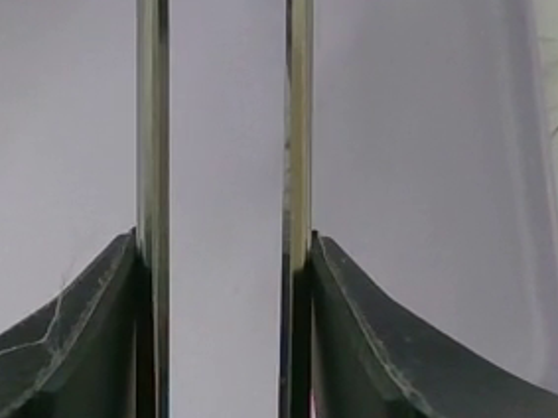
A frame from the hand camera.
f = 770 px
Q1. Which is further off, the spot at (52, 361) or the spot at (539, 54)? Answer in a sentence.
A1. When the spot at (52, 361) and the spot at (539, 54) are compared by camera distance, the farther is the spot at (539, 54).

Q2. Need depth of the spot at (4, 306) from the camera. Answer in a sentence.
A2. In this image, the depth of the spot at (4, 306) is roughly 10.4 inches.

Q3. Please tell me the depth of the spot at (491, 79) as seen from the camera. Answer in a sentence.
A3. From the viewpoint of this photo, the spot at (491, 79) is 9.8 inches away.

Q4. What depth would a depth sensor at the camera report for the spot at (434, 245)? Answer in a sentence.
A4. The distance from the camera to the spot at (434, 245) comes out to 10.4 inches.

